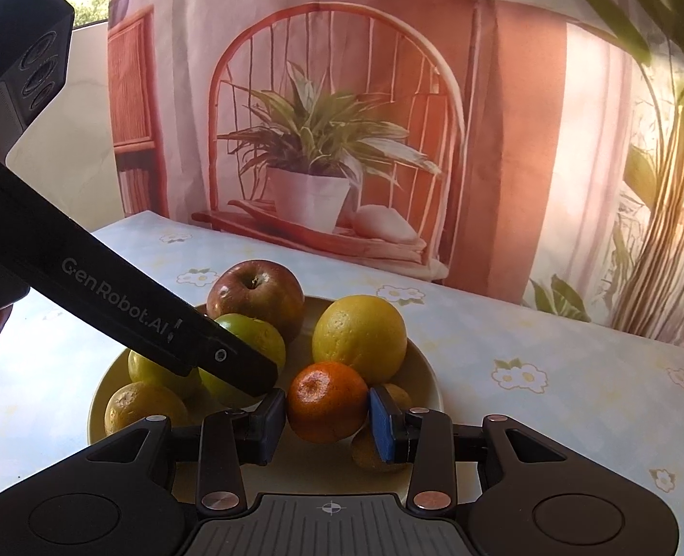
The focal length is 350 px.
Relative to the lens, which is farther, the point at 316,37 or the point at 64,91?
the point at 64,91

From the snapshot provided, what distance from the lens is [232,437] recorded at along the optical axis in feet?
0.262

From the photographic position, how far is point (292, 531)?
4.5cm

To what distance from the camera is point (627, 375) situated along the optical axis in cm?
22.5

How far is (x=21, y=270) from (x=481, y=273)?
0.475 meters

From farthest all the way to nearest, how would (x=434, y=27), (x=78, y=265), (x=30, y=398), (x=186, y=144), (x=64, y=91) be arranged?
(x=64, y=91) → (x=186, y=144) → (x=434, y=27) → (x=30, y=398) → (x=78, y=265)

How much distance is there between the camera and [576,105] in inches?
12.12

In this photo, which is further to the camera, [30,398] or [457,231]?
[457,231]

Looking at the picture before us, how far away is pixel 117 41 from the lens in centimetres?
51.5

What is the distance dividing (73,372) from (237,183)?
16.60 inches

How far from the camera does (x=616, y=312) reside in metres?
0.377

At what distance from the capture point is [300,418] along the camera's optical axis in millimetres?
131

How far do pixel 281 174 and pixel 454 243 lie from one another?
26.5 cm

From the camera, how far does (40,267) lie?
61mm

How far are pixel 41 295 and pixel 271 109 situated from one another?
392mm

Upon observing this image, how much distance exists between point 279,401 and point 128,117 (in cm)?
72.8

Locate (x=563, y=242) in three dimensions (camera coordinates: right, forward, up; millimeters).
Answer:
(276, 385, 50)

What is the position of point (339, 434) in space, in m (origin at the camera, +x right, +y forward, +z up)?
(-0.001, 0.131, -0.061)

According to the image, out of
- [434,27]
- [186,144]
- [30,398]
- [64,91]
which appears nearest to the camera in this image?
[30,398]

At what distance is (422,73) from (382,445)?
40.5 cm

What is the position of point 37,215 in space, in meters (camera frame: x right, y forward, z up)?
(-0.068, 0.058, 0.016)

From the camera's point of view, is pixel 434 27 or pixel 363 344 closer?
pixel 363 344

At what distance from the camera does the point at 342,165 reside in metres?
0.464
